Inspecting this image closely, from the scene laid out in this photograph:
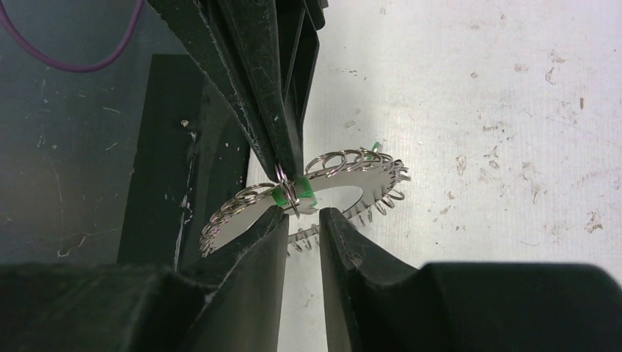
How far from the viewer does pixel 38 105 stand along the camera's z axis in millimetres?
400

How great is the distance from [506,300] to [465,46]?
0.39 meters

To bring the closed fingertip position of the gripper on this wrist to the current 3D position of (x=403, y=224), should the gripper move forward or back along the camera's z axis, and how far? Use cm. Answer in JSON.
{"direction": "forward", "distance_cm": 17.5}

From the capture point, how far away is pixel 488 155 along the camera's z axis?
1.072 ft

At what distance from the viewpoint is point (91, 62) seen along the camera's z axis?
401 mm

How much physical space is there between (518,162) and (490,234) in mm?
80

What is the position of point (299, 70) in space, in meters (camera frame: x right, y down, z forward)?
(-0.005, -0.054, 0.163)

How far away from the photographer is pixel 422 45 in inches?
13.99

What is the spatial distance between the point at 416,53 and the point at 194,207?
0.30 meters

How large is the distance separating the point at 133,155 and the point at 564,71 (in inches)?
19.14

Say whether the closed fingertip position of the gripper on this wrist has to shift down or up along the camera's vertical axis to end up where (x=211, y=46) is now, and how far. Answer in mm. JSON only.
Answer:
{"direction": "up", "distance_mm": 68}

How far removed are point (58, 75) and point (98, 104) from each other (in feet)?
0.25

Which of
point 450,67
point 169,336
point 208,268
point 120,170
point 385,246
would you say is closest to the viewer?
point 169,336

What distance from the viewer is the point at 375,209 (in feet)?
1.08

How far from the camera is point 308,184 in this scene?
0.524 feet

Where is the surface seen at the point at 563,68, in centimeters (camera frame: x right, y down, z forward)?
(27.0, -11.3, 33.3)

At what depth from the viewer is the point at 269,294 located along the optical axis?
0.10m

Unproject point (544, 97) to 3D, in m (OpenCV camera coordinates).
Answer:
(0.248, -0.082, 0.330)

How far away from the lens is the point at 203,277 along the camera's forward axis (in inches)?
2.77

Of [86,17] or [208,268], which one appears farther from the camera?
[86,17]

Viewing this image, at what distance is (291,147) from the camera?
14.1cm

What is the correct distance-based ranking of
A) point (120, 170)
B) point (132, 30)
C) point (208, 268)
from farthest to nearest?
point (132, 30) > point (120, 170) > point (208, 268)

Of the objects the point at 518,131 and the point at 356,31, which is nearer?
the point at 518,131

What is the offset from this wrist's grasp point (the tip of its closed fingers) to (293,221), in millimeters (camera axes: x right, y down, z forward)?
(-14, 30, 188)

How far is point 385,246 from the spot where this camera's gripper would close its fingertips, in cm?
19.9

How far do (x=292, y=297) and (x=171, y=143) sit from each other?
220 millimetres

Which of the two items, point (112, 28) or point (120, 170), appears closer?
point (120, 170)
